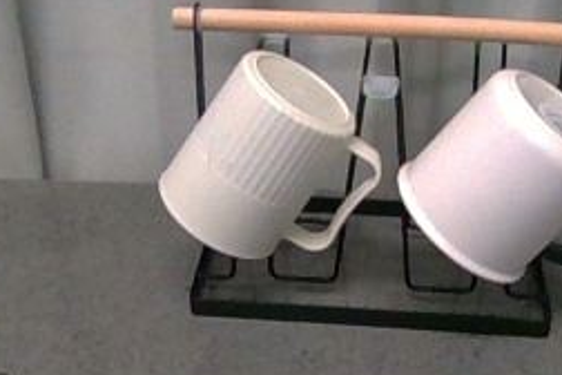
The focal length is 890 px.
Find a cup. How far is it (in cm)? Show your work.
Location: (270, 141)
Opposite edges: (219, 251), (332, 88)
Apparent size = sqrt((332 - 219)**2 + (251 - 88)**2) = 198 px
Real size ~ 11.4 cm
Depth = focal length * real size / apparent size = 890 * 11.4 / 198 = 51.2 cm
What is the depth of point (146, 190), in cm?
69.3
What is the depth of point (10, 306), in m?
0.568
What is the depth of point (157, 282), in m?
0.591
